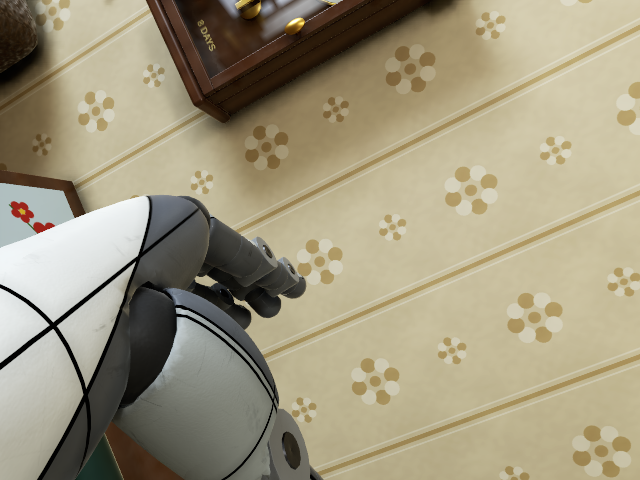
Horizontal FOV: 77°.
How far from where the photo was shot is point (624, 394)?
71.1 centimetres

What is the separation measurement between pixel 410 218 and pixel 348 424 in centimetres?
42.8

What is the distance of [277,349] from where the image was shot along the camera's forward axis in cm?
83.2

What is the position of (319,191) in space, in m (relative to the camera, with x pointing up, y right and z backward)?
(0.098, -0.001, -0.810)

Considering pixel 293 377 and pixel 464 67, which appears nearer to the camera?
pixel 464 67

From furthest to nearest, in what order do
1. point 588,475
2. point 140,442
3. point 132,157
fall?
point 132,157 → point 588,475 → point 140,442

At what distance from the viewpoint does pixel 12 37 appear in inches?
33.02

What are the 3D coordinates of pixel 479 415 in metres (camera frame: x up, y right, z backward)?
(-0.330, 0.300, -0.758)

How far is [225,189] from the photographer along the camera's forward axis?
849 mm

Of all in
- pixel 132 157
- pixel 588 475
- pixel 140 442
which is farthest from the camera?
pixel 132 157

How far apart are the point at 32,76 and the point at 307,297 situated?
0.821 metres

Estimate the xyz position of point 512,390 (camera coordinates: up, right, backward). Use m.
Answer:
(-0.279, 0.357, -0.746)

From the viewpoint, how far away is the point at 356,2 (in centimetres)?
66.8

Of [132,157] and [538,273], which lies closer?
[538,273]

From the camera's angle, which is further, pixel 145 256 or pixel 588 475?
pixel 588 475

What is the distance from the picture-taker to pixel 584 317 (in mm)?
721

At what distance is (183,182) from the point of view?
0.867 metres

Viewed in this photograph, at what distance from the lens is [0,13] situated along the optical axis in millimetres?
801

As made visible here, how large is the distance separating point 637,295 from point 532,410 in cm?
27.4

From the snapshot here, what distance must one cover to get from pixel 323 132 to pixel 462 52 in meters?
0.298

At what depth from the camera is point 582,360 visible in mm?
723

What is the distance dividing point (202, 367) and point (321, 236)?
73.0 centimetres

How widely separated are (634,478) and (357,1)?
95.3cm
